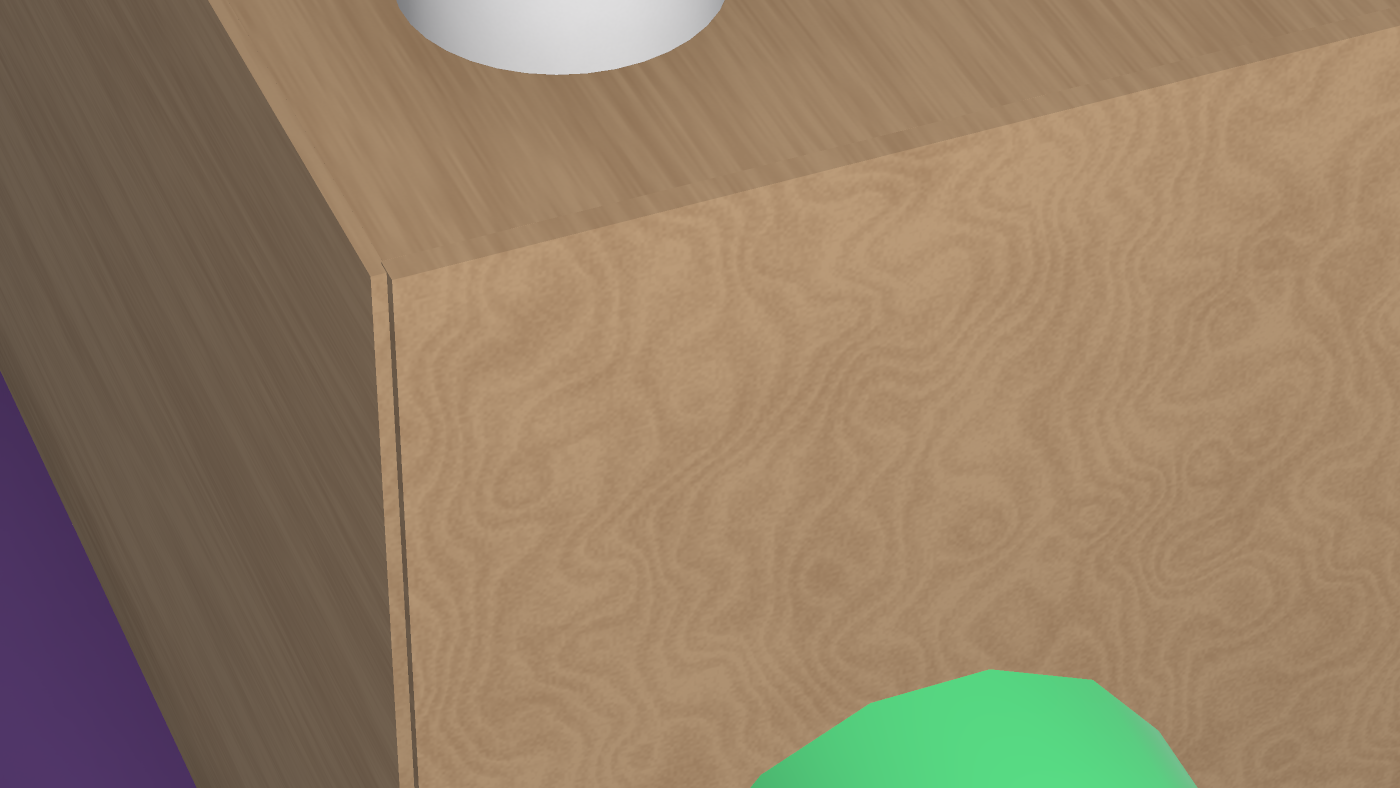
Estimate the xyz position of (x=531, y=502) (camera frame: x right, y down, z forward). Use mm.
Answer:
(-37, 24, 959)

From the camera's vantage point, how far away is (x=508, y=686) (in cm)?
99.1

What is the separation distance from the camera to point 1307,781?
1.13 m

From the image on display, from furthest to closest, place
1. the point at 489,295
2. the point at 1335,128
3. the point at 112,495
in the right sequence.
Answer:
the point at 112,495 > the point at 1335,128 > the point at 489,295

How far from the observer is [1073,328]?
993mm

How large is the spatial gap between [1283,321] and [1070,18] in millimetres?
94

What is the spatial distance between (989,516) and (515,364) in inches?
5.57

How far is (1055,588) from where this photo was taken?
3.426 ft

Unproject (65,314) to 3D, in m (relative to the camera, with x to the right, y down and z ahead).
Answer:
(-0.181, -0.023, 1.254)

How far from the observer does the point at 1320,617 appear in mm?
1090

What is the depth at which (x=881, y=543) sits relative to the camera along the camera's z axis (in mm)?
1011

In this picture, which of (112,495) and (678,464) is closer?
(678,464)

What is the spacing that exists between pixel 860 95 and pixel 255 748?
292 mm

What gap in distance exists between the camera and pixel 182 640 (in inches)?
47.64

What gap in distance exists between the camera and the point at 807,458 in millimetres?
985

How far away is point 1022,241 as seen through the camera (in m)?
0.97

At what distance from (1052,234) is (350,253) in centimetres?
16.0

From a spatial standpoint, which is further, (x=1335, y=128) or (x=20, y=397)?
(x=20, y=397)

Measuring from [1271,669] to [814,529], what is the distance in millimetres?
155

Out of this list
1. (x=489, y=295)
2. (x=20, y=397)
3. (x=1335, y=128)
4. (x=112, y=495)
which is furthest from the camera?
(x=20, y=397)

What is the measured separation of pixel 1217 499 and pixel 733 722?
0.420 feet

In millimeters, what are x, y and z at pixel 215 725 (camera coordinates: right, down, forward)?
(-132, 90, 1196)
